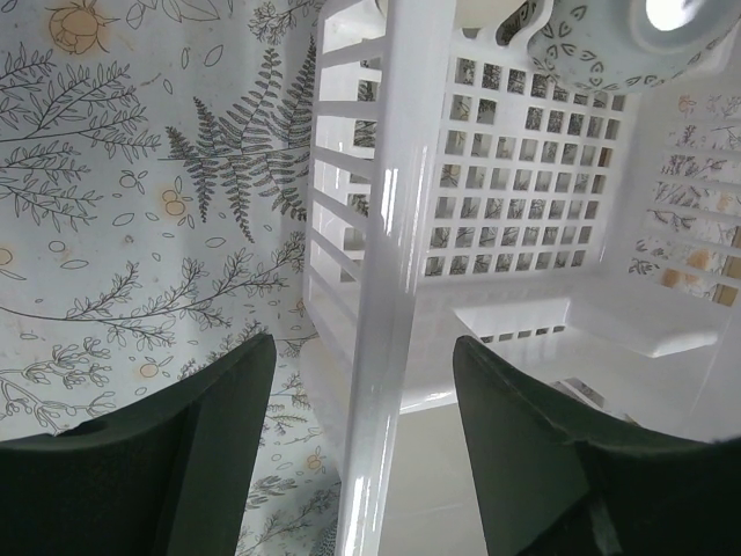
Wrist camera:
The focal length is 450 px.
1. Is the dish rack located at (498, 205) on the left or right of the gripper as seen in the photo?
right
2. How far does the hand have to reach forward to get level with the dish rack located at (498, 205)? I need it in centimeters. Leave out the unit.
15.8
